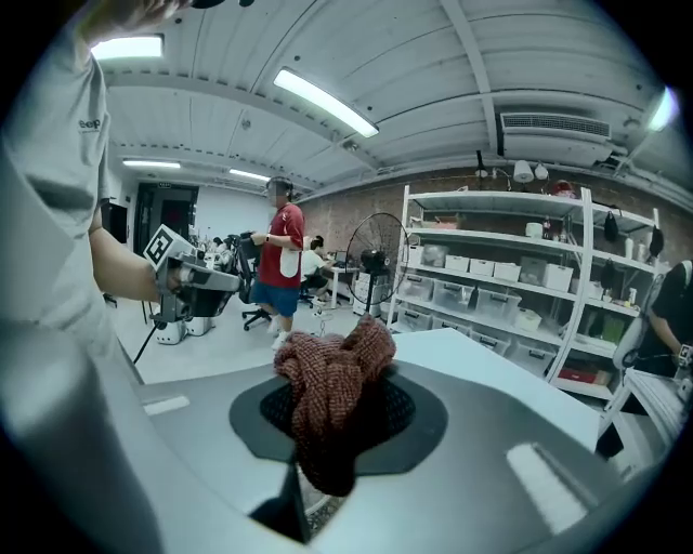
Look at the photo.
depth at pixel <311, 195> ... 441.9 centimeters
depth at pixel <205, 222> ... 383.3 centimeters
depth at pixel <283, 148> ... 247.5 centimeters
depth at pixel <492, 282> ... 129.0 centimeters
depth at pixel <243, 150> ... 242.3 centimeters
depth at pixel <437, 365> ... 26.4 centimeters
